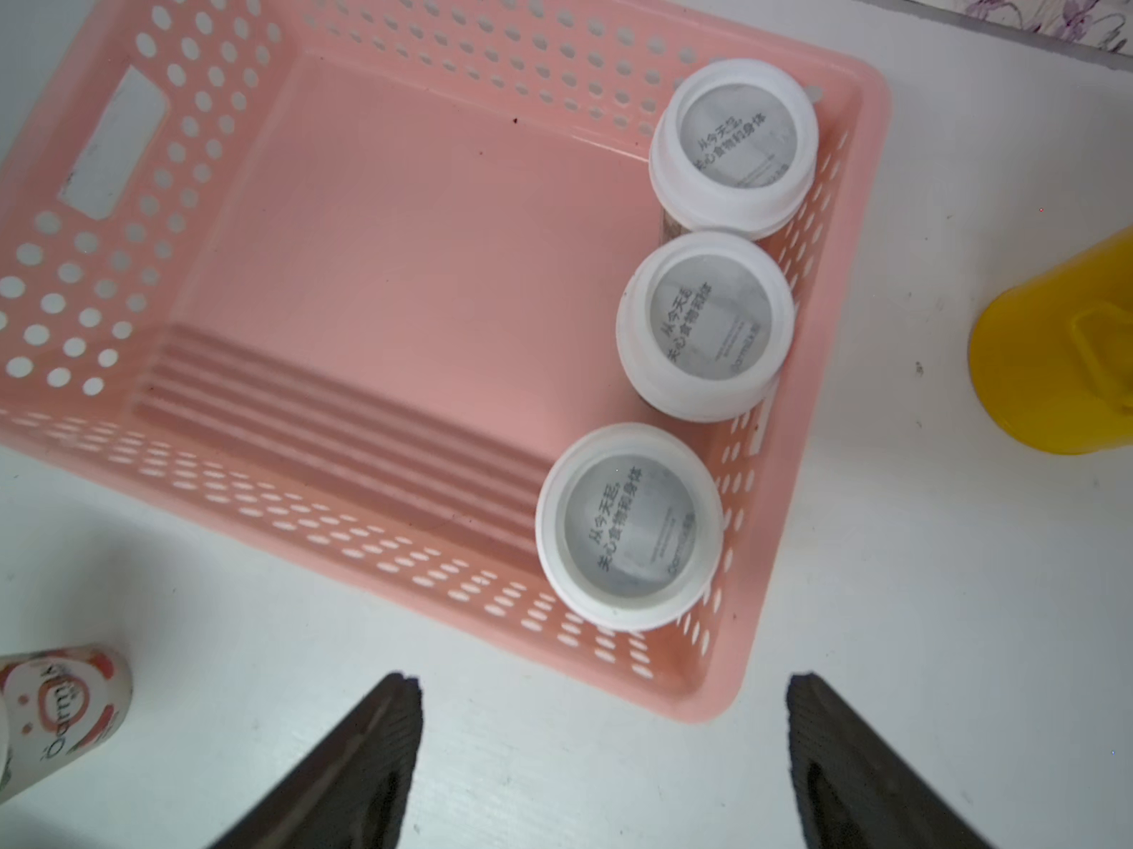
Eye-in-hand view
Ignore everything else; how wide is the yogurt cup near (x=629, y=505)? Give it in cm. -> 6.8 centimetres
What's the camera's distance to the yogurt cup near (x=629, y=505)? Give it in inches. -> 7.3 inches
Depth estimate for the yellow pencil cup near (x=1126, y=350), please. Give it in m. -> 0.186 metres
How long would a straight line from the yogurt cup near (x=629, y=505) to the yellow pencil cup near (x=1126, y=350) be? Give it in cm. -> 20.0 centimetres
